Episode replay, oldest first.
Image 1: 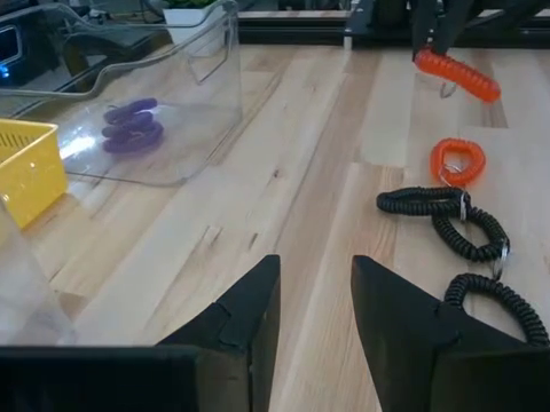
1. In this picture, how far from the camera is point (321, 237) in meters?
The camera is 0.260 m from point (321, 237).
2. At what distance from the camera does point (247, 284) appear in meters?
0.084 m or so.
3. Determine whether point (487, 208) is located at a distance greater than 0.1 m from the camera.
Yep
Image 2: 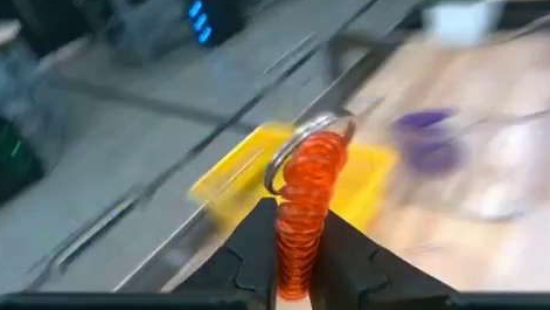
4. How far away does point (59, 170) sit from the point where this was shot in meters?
Maybe 2.406 m.
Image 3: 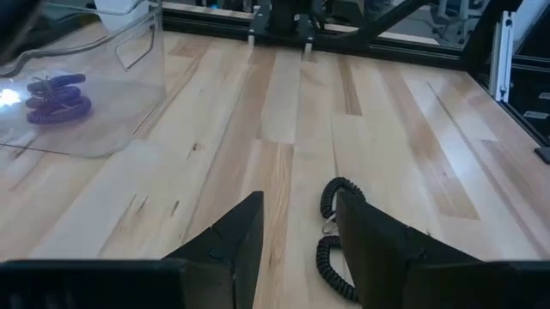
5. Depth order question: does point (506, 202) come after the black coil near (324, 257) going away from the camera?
Yep
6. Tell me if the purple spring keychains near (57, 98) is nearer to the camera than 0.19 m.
Nope
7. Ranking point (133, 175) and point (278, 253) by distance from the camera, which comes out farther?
I'd go with point (133, 175).
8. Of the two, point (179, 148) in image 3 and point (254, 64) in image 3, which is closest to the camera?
Looks like point (179, 148) in image 3.
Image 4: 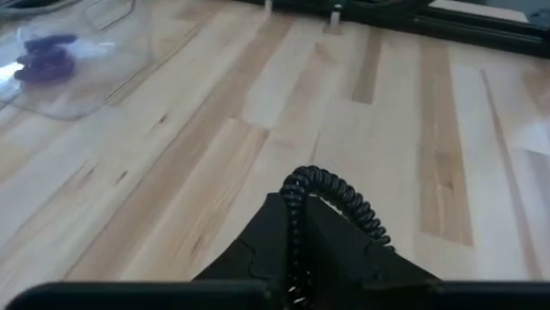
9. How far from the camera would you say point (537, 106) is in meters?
0.414 m, roughly.
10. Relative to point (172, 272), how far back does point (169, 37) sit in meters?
Roughly 0.242 m farther from the camera.
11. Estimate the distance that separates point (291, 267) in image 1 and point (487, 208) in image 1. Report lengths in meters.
About 0.151 m apart.
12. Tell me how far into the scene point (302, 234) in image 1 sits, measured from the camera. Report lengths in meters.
It's 0.264 m away.
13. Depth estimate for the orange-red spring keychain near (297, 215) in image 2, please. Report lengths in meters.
It's roughly 0.080 m from the lens.
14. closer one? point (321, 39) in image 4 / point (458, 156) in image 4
Point (458, 156) in image 4, by the look of it.
